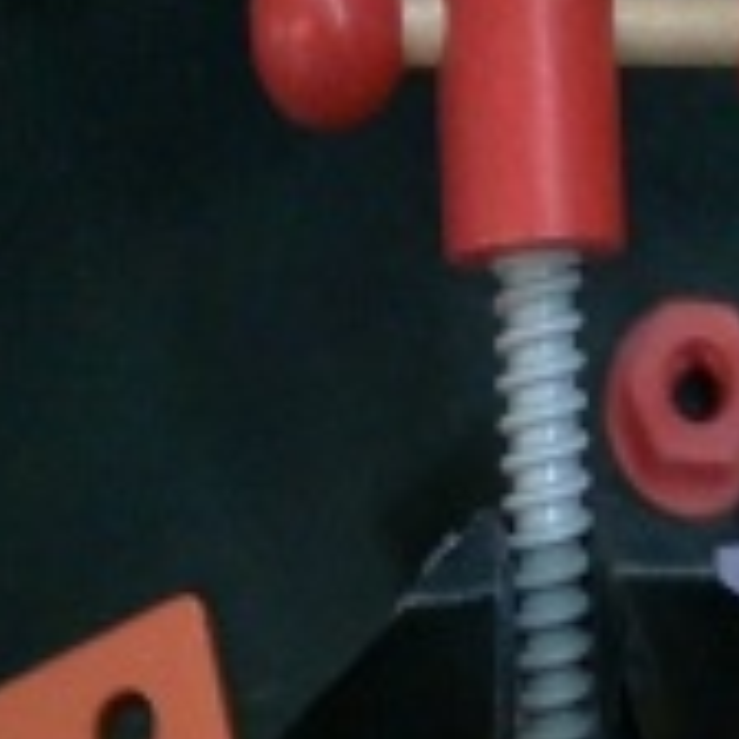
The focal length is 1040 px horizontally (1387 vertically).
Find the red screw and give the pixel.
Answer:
[531, 56]

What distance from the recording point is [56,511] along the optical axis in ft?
0.750

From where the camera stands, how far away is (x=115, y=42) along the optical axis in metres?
0.260

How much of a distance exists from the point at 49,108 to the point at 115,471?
7.3cm

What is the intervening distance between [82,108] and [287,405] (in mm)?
79

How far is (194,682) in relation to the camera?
20.7 centimetres

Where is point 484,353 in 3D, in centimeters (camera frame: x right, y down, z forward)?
(2.5, -0.3, 21.9)

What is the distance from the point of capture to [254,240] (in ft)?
0.779

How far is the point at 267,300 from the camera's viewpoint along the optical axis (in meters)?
0.233

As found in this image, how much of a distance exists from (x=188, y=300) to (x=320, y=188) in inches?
1.37

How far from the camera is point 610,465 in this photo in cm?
20.7

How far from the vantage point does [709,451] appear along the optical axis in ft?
0.629

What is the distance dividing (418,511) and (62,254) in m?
0.096

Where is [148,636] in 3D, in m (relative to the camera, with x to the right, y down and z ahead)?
(-0.044, 0.040, 0.212)

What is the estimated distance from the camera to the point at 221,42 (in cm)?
25.4
